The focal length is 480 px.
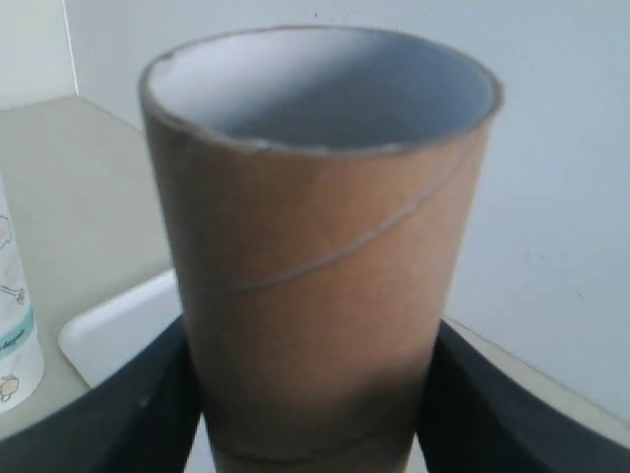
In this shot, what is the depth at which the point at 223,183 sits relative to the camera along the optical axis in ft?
0.197

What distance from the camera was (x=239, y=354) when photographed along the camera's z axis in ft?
0.253

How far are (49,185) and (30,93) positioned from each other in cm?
34.8

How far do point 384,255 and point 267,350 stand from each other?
0.024 meters

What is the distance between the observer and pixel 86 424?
0.229 feet

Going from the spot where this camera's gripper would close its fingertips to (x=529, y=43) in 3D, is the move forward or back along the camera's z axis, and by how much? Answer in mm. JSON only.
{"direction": "forward", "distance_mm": 283}

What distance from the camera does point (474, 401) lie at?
8.0 cm

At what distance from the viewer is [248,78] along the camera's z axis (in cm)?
8.8

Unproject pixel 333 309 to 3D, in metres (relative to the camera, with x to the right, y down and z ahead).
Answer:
(0.003, 0.013, 0.068)

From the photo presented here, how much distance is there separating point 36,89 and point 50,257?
0.531m

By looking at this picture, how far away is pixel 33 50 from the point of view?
3.043ft

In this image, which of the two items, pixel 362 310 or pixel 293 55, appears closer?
pixel 362 310

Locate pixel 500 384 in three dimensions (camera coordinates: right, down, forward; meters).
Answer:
(0.032, 0.029, 0.085)

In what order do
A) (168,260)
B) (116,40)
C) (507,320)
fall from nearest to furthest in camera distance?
(507,320) → (168,260) → (116,40)

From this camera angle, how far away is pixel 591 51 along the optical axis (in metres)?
0.375

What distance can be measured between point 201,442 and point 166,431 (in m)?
0.374

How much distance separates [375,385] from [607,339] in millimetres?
463

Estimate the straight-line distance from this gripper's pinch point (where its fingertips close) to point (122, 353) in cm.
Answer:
42.3

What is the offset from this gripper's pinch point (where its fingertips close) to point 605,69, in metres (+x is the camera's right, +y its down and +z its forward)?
(0.223, -0.144, 0.253)

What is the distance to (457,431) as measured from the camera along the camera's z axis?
8.5 centimetres

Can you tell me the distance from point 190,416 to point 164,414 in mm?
17

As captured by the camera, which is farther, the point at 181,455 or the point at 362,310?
the point at 181,455

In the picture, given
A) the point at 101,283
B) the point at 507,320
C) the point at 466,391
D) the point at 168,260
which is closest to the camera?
the point at 466,391

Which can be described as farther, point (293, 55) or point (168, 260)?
point (168, 260)

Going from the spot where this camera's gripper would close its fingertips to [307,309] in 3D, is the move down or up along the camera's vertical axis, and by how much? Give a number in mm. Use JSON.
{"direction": "up", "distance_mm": 19}

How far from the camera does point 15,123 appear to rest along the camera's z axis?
2.926 ft

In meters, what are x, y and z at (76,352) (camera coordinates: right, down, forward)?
(-0.231, 0.132, 0.478)
